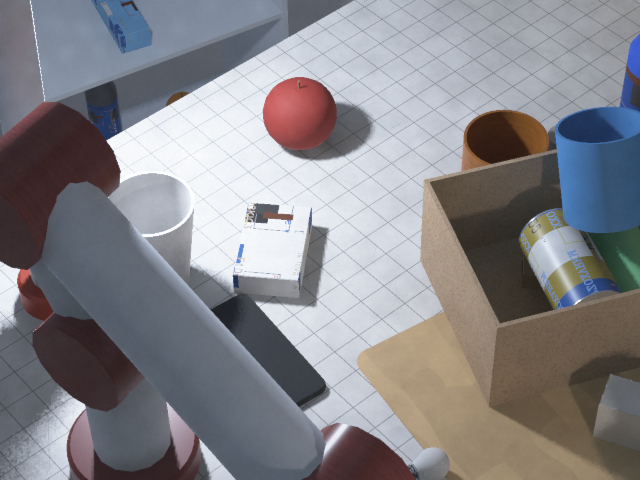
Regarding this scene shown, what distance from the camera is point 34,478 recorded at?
1495 millimetres

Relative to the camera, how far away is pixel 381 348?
1593 millimetres

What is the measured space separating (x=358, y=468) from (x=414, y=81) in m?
0.778

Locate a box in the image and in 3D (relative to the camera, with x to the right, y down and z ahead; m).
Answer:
[273, 250], at (-0.048, 0.011, 1.647)

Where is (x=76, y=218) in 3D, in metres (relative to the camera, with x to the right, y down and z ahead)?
(-0.189, -0.017, 1.236)

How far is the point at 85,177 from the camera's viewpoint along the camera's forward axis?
4.134 feet

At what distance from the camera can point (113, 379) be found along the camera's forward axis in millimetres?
1308

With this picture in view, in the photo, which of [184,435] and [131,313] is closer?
[131,313]

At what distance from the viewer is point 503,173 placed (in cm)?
160.5

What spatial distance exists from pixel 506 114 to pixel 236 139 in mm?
310

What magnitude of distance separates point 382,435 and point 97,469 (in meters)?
0.272

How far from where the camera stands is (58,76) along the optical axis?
2.432 meters

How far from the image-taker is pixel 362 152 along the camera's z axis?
1783mm

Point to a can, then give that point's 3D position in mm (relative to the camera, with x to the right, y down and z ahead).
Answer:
(565, 261), at (239, 21, 1550)

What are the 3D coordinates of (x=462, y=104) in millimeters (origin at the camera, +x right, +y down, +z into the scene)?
(164, -156, 1834)

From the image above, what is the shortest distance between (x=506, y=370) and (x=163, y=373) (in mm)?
420

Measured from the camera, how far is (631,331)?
4.994ft

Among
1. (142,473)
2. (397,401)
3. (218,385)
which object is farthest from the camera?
(397,401)

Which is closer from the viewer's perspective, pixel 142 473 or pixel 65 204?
pixel 65 204
